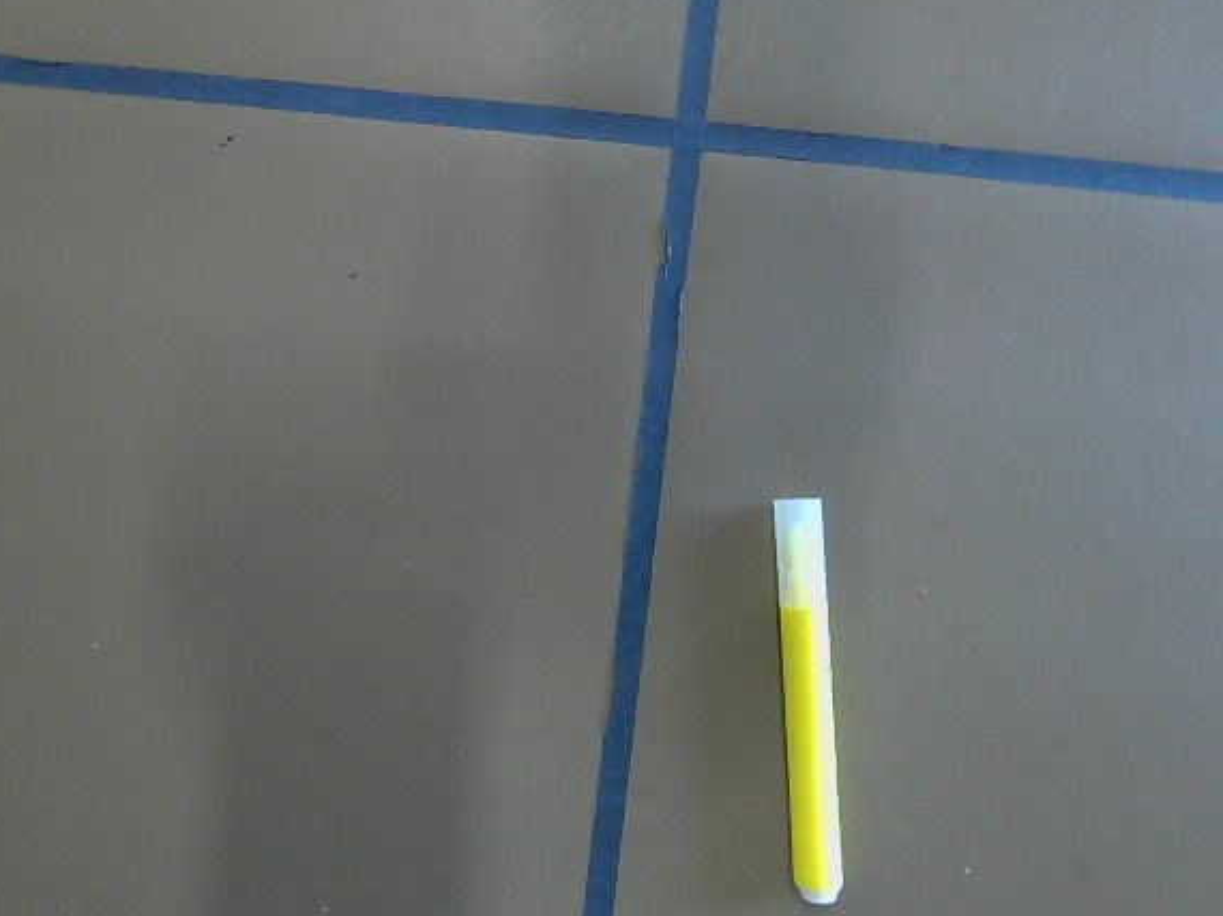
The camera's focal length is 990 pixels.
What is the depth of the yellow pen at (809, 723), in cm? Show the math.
Actual span ≈ 13.4 cm
Edges: (797, 498), (819, 901)
Apparent span = √((819 - 797)² + (901 - 498)²) = 404 px
Depth = focal length × actual span / apparent span = 990 × 13.4 / 404 = 32.8 cm
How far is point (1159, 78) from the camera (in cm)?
33.4
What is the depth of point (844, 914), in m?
0.335
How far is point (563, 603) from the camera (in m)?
0.340
